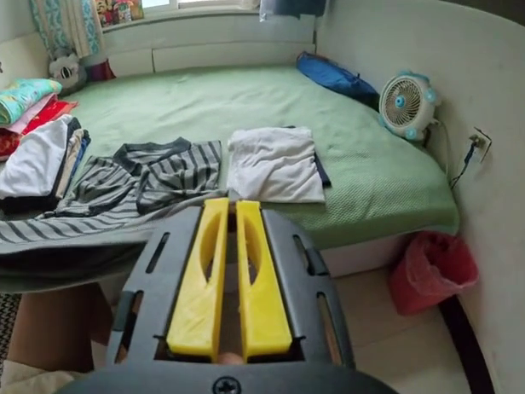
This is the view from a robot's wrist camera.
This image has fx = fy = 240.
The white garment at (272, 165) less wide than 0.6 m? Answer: Yes.
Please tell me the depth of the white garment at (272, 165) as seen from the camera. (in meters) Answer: 0.659
